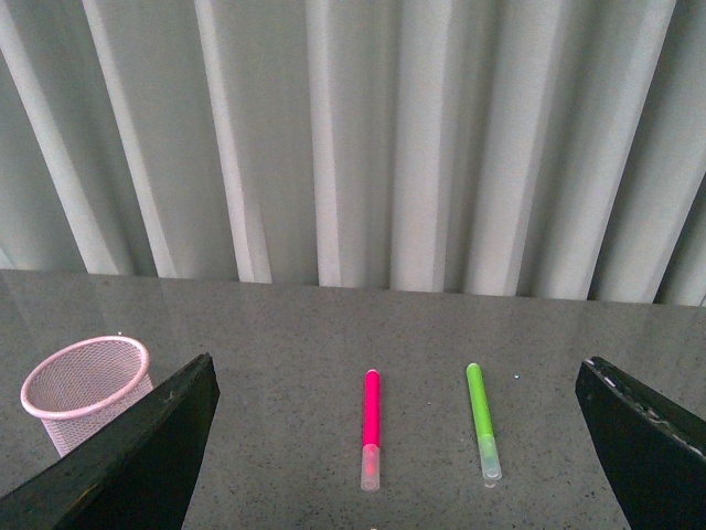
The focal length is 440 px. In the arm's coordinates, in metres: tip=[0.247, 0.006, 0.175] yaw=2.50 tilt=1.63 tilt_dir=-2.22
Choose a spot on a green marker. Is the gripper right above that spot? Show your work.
Green marker: at (477, 389)
Spot straight below the gripper: below the picture
Offset right in the picture ≈ 0.111 m
Offset up in the picture ≈ 0.265 m
Picture right, in the arm's axes = (cos(yaw), sin(yaw)) = (cos(2.50), sin(2.50)) = (-0.801, 0.598)
Picture up, in the arm's axes = (-sin(yaw), cos(yaw)) = (-0.598, -0.801)
Move = offset right × picture right + offset up × picture up = 0.111 × (-0.801, 0.598) + 0.265 × (-0.598, -0.801) = (-0.247, -0.146) m
Goal = tip + move = (0.247, 0.006) + (-0.247, -0.146) = (0.000, -0.140) m
Length of the move = √((-0.247)² + (-0.146)²) = 0.287 m
Lined up (within 0.02 m)? 0.287 ≥ 0.02, so no
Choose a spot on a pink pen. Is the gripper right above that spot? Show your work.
Pink pen: at (371, 402)
Spot straight below the gripper: below the picture
Offset right in the picture ≈ 0.002 m
Offset up in the picture ≈ 0.248 m
Picture right, in the arm's axes = (cos(yaw), sin(yaw)) = (cos(2.50), sin(2.50)) = (-0.801, 0.598)
Picture up, in the arm's axes = (-sin(yaw), cos(yaw)) = (-0.598, -0.801)
Move = offset right × picture right + offset up × picture up = 0.002 × (-0.801, 0.598) + 0.248 × (-0.598, -0.801) = (-0.150, -0.197) m
Goal = tip + move = (0.247, 0.006) + (-0.150, -0.197) = (0.097, -0.191) m
Length of the move = √((-0.150)² + (-0.197)²) = 0.248 m
Lined up (within 0.02 m)? 0.248 ≥ 0.02, so no
